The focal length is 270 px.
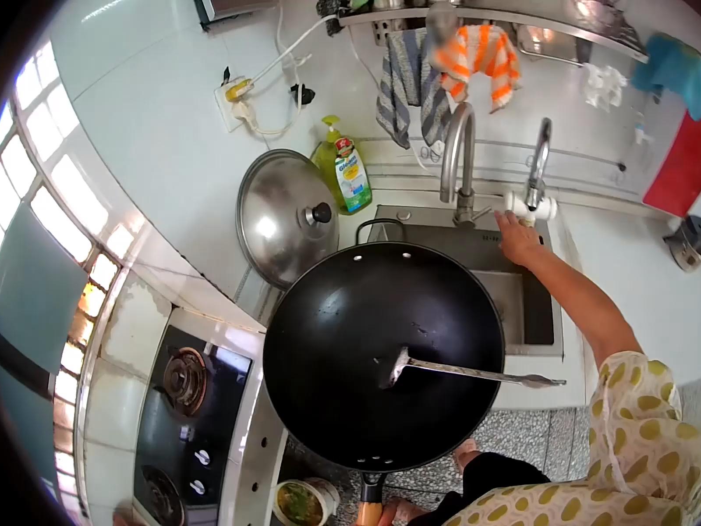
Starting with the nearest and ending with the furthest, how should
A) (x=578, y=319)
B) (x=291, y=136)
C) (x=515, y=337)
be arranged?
(x=578, y=319)
(x=291, y=136)
(x=515, y=337)

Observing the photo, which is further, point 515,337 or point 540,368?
point 515,337

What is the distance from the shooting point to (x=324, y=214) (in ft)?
1.823

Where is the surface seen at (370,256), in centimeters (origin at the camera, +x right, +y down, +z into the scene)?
(3.6, -1.1, 48.5)

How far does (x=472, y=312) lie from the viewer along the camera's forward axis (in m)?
0.374

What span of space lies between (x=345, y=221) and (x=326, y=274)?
331mm

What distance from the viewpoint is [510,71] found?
289mm

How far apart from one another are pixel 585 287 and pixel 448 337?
22.9cm

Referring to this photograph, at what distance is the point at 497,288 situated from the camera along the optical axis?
759 millimetres

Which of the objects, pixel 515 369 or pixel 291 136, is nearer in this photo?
pixel 515 369

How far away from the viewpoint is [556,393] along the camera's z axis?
0.383m

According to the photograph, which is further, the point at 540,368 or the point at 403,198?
the point at 403,198

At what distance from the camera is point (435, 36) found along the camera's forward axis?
1.047ft

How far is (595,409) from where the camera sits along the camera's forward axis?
0.500 feet

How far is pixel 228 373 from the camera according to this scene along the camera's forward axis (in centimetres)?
59.8

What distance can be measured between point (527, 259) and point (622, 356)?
238mm

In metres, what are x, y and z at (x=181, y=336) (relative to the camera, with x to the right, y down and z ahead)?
(-0.844, 0.357, 1.104)

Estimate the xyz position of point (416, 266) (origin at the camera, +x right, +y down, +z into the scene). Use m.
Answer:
(0.111, 0.006, 0.449)

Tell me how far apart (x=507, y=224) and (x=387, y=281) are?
253mm

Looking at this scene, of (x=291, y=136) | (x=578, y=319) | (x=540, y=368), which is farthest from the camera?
(x=291, y=136)

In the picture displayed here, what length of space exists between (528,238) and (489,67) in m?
0.316

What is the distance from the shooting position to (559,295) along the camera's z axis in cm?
29.9

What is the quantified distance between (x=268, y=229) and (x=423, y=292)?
1.055ft
